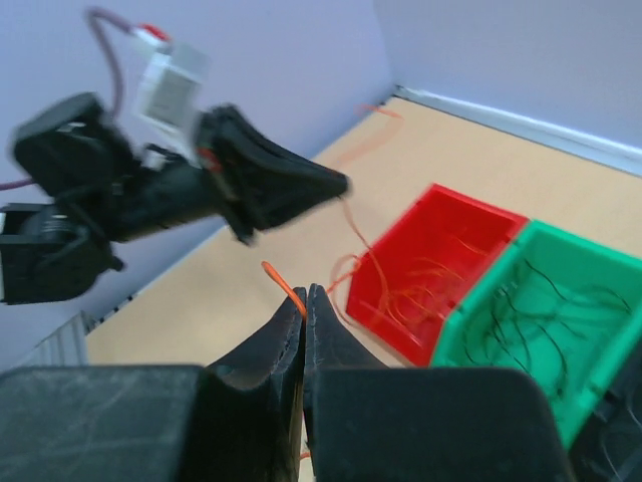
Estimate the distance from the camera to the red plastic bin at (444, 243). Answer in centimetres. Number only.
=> 48.9
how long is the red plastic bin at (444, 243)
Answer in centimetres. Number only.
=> 18.2
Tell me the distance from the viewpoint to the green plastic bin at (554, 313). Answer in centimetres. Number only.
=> 39.2
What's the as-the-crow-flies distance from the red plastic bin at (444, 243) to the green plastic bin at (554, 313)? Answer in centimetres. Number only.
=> 14.4
